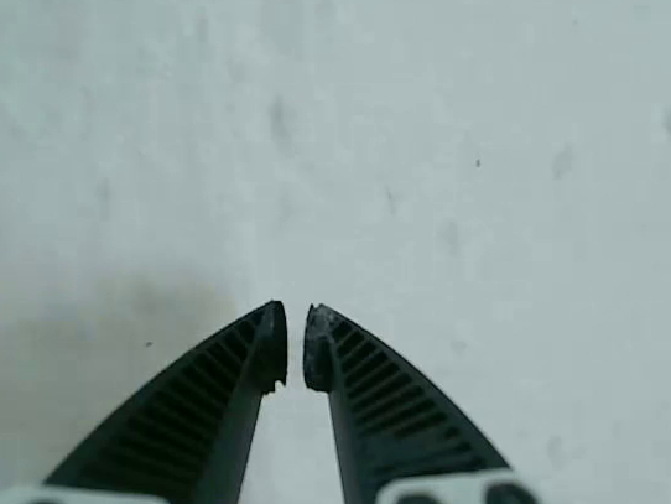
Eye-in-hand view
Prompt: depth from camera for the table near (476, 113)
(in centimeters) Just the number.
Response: 19

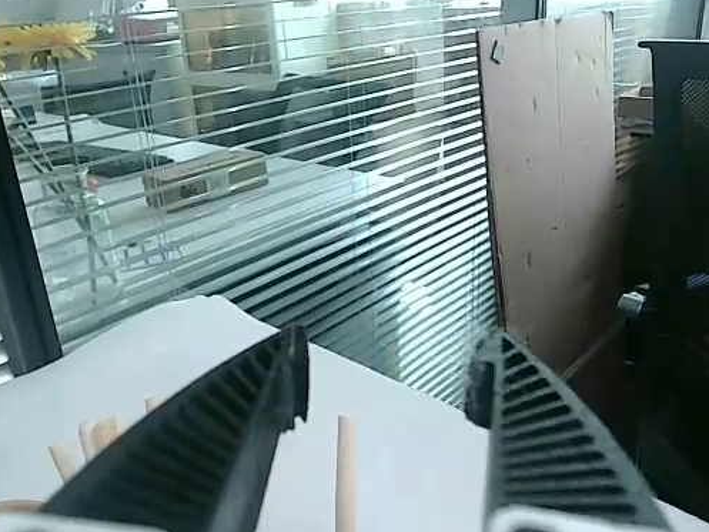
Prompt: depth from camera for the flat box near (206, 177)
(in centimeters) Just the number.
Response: 72

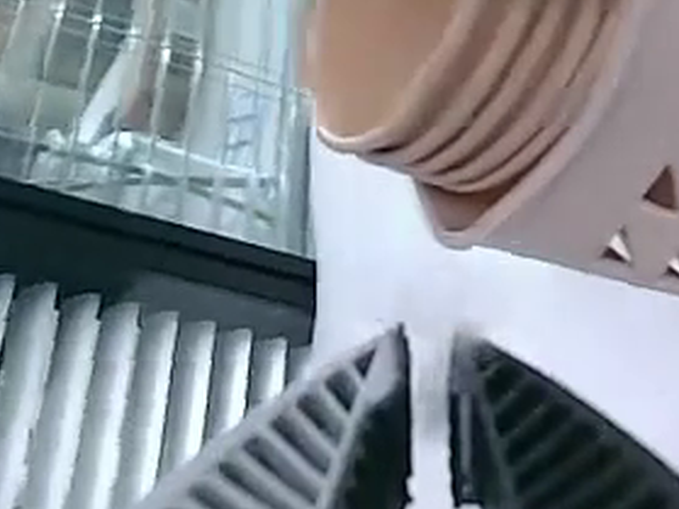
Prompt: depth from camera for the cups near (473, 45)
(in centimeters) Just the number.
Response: 18

